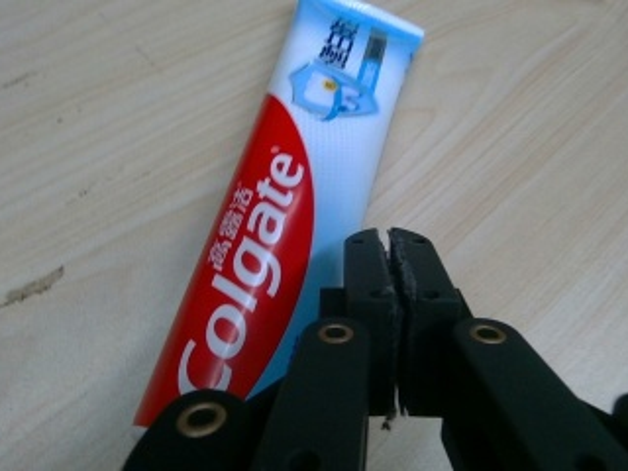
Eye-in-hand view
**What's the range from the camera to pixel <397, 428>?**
about 12.3 cm

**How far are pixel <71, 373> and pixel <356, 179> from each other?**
about 10.1 cm

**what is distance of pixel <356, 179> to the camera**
about 14.0 cm

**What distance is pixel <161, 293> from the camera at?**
about 13.6 cm

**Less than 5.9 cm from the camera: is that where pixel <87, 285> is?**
no

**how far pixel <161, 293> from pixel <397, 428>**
about 8.2 cm

